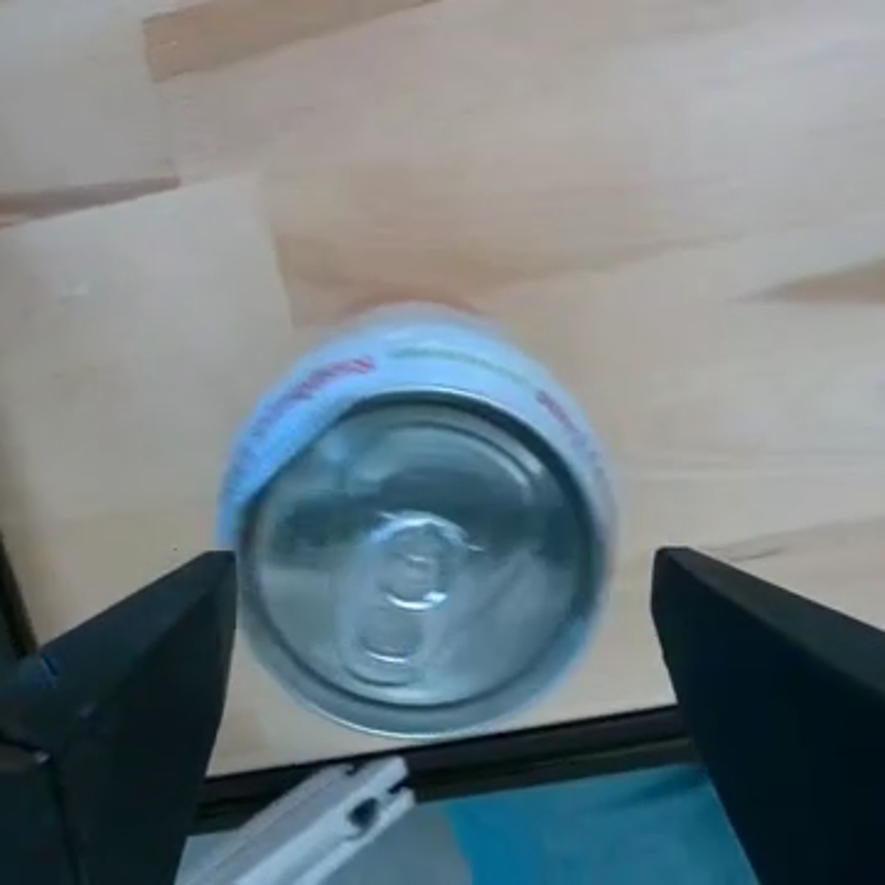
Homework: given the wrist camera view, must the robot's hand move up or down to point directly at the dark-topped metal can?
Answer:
up
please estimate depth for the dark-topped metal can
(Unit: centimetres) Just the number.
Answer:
11
